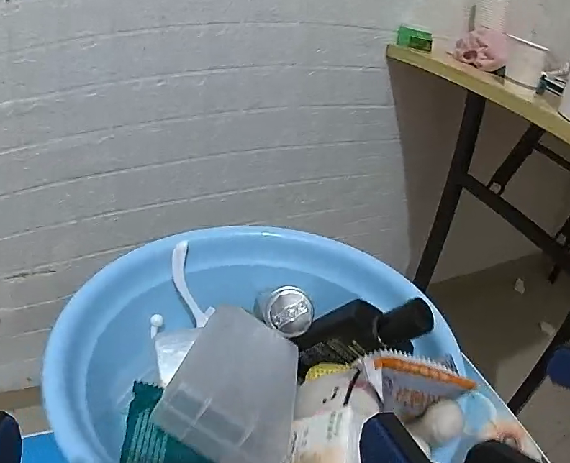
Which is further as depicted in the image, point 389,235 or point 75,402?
point 389,235

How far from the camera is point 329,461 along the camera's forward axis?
173mm

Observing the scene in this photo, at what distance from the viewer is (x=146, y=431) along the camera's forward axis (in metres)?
0.18

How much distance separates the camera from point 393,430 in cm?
9.9

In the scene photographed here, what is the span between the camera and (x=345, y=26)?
2.393 ft

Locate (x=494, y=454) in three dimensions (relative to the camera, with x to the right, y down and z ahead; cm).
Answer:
(6.7, 6.2, 11.0)

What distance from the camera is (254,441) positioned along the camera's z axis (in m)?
0.17

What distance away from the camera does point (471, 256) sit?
1.31 metres

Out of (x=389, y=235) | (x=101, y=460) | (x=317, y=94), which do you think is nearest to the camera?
(x=101, y=460)

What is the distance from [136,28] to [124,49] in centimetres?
3.7

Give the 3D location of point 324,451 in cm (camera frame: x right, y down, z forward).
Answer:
(2.1, 9.5, 17.8)

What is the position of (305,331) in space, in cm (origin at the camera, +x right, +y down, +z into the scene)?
(1.4, 6.4, 28.1)

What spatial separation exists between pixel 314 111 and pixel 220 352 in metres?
0.65

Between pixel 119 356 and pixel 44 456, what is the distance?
9.6 cm

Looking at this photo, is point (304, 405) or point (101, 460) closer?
point (101, 460)

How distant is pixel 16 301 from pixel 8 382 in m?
0.24

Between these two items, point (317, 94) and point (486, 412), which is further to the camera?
point (317, 94)

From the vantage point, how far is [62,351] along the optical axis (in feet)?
0.73

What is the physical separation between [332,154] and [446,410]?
71.2cm

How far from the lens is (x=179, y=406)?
0.558 feet

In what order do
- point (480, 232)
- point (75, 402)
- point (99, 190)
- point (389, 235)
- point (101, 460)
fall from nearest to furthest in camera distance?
point (101, 460)
point (75, 402)
point (99, 190)
point (389, 235)
point (480, 232)

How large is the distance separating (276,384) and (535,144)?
0.81 m

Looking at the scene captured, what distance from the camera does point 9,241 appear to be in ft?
2.09
